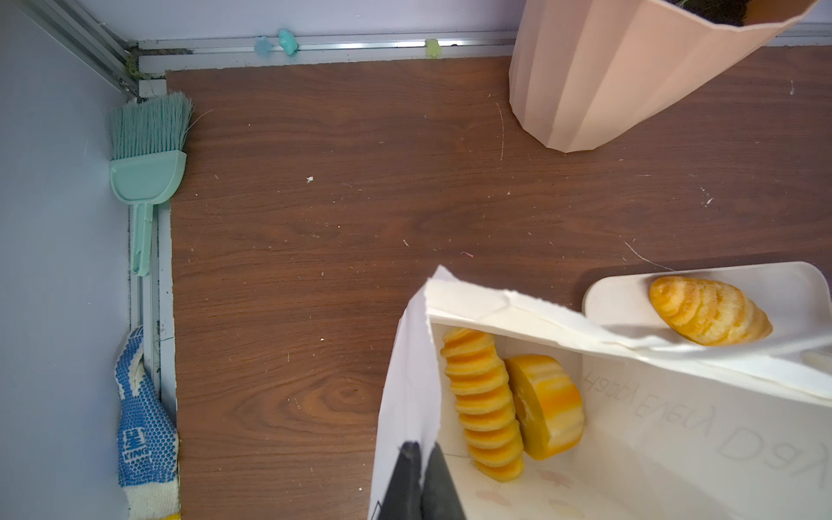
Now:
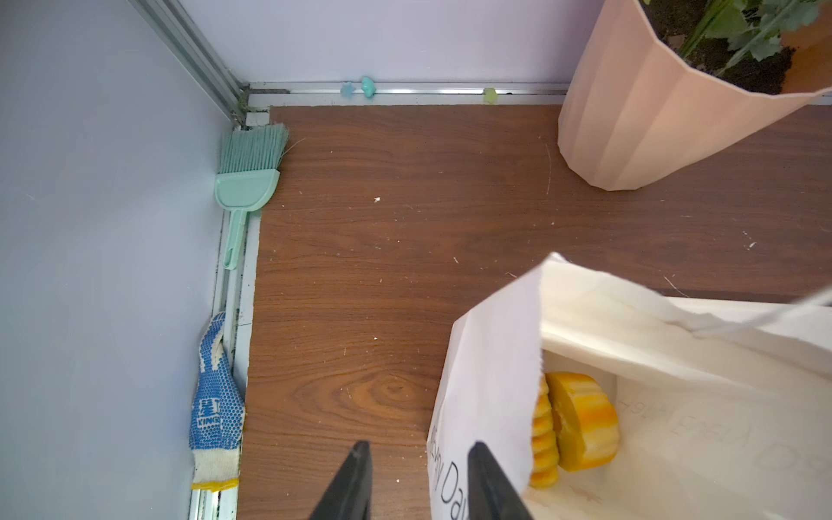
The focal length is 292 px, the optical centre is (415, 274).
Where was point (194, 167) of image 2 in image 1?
[70, 156]
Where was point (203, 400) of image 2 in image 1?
[127, 431]
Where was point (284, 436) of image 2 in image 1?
[227, 458]
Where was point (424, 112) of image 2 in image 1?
[358, 71]
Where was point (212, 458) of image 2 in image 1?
[147, 494]
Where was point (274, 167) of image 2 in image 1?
[178, 147]
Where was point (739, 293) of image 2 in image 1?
[696, 252]
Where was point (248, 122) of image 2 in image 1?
[142, 93]
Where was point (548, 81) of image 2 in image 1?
[497, 29]
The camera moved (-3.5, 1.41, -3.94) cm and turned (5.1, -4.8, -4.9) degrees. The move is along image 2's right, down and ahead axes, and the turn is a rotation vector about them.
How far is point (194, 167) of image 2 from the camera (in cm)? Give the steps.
Same point in image 1: (70, 156)
Lens distortion: small
With the camera's turn undone = (70, 156) rotated by (-5.1, 4.8, 4.9) degrees = (142, 169)
Parallax in x = 142 − 194 = -52 px
Pixels from centre = 142 − 415 = -273 px
Depth = (focal length × move right − pixels from centre × move ahead) ÷ parallax = (292 × (-3.5) − (-273) × (-3.94)) ÷ (-52) = (-1022 − 1075.62) ÷ (-52) = -2097.62 ÷ (-52) = 40.3 cm
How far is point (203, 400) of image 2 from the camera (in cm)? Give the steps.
Same point in image 1: (127, 431)
Lens distortion: small, but non-square pixels can throw off triangulation
Depth ≈ 37.5 cm
